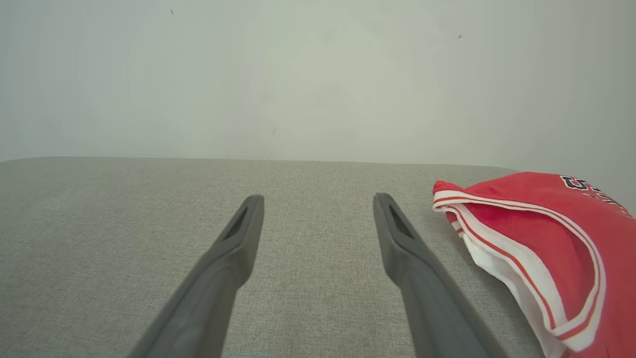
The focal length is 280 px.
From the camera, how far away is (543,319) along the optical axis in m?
0.163

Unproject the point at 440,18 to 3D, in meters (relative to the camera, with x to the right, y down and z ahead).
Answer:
(0.234, -0.306, 0.529)

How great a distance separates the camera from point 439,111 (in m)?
0.602

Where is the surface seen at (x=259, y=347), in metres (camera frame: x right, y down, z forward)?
(-0.042, 0.120, 0.190)

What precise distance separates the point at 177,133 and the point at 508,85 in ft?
2.453

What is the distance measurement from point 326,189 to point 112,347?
0.880ft

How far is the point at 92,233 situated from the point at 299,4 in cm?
50.5

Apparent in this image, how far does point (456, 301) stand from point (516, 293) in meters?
0.183

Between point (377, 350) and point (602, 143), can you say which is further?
point (602, 143)

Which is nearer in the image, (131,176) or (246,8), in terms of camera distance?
(131,176)

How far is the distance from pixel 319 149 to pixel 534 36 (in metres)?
0.487

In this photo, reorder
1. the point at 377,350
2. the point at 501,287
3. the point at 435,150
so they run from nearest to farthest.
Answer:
the point at 377,350
the point at 501,287
the point at 435,150

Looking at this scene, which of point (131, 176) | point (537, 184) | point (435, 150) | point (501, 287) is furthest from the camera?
point (435, 150)

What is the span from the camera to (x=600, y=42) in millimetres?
513

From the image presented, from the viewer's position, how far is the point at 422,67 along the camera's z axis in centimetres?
56.8

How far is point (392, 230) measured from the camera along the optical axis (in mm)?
90

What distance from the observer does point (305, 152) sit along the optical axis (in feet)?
2.201

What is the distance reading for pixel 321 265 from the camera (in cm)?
25.3

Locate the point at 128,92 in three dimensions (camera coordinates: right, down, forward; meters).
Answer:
(-0.426, -0.194, 0.637)

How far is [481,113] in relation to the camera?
597 millimetres

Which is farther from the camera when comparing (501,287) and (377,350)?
(501,287)

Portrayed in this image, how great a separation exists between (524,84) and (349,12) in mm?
390

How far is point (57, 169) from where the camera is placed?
17.43 inches
